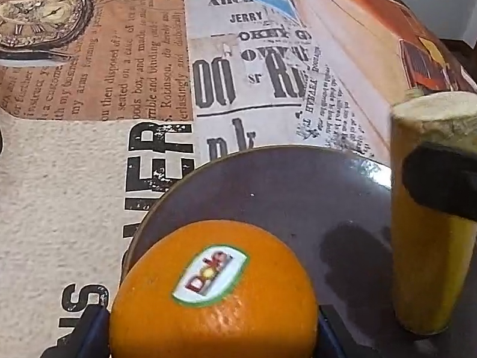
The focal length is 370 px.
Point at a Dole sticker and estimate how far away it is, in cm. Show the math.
Location: (213, 273)
Edges: (188, 264), (231, 288)
Span in the image = √((231 - 188)² + (288 - 264)²) = 49 px
Real span ≈ 1.3 cm
Depth = focal length × real span / span in the image = 370 × 1.3 / 49 = 9.8 cm
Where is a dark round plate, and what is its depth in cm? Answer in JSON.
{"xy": [323, 202], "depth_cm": 19.6}
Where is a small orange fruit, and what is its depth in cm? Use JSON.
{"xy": [216, 311], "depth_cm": 8.5}
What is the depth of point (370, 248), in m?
0.180
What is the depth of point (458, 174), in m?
0.083
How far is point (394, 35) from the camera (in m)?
0.298
